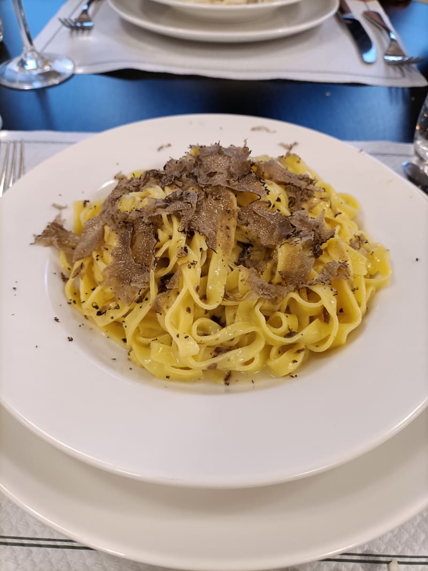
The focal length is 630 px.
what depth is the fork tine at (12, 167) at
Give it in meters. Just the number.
0.524
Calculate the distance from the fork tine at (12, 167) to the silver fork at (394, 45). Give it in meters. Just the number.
0.439
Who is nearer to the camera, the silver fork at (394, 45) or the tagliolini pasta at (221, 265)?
tagliolini pasta
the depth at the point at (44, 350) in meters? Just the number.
0.378
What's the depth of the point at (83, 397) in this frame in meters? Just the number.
0.359
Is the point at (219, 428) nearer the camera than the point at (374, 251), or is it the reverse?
point at (219, 428)
